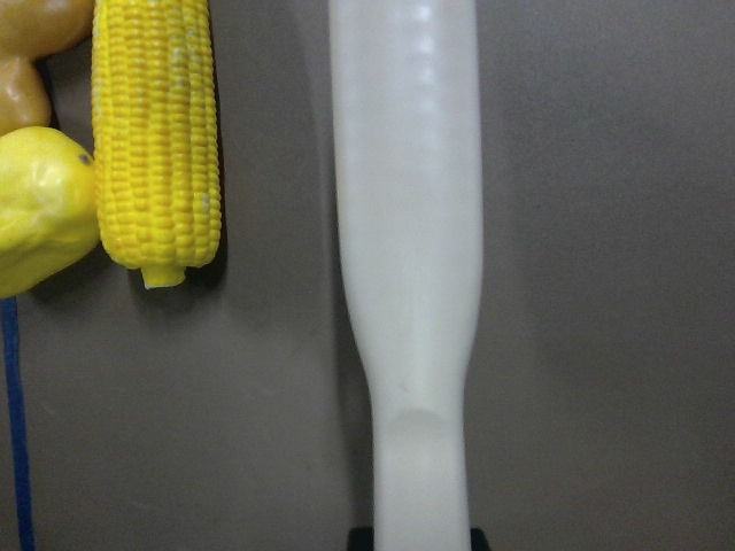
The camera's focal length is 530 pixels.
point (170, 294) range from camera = 268 mm
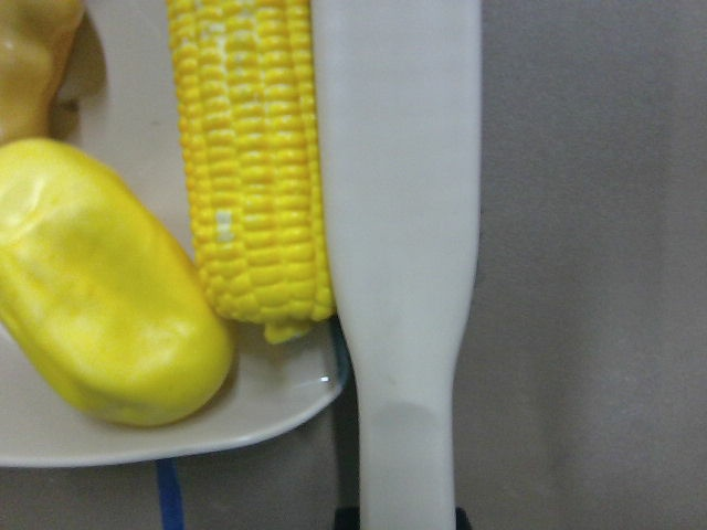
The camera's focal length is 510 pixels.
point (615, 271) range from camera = 171 mm
